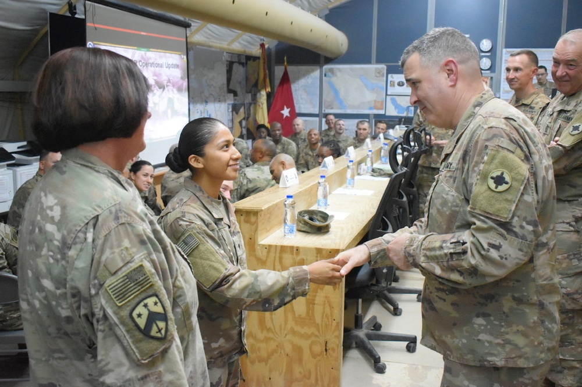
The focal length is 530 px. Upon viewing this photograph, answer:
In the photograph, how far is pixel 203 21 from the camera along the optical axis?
206 inches

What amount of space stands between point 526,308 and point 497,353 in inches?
6.0

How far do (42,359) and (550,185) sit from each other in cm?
133

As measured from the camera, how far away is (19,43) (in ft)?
15.9

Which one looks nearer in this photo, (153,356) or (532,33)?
(153,356)

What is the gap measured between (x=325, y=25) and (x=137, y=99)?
28.1 feet

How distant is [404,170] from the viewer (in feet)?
11.1

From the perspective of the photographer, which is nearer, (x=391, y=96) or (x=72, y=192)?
(x=72, y=192)

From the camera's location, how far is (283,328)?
2.69 m

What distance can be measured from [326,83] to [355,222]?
8013 mm

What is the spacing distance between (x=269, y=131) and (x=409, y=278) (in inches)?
209

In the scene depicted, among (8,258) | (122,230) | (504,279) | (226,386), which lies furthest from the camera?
(8,258)

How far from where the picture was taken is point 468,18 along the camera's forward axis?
9.82 meters

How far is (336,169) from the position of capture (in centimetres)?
450

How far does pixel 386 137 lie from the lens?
658cm

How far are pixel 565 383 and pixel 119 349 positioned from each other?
2.34 m

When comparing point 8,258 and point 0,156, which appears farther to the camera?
point 0,156

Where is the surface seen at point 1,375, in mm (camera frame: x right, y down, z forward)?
(-1653, 1042, 3012)

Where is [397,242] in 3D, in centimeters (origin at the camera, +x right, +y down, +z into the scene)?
(34, 15, 167)

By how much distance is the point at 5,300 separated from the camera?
2.28 m

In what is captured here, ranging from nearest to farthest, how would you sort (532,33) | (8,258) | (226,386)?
1. (226,386)
2. (8,258)
3. (532,33)

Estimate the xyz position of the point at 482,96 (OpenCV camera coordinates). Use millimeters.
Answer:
(567, -289, 1564)

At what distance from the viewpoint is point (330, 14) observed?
1059 cm
